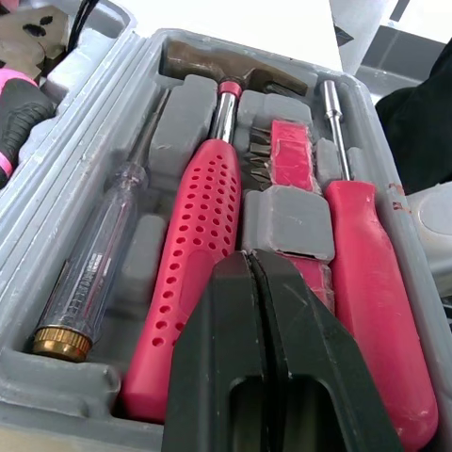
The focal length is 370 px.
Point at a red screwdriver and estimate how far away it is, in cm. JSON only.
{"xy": [373, 305], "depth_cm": 10.0}
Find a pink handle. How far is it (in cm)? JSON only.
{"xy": [201, 235], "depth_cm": 10.7}
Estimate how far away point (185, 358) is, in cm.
6.5
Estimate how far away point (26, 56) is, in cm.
15.1
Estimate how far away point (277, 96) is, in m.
0.173
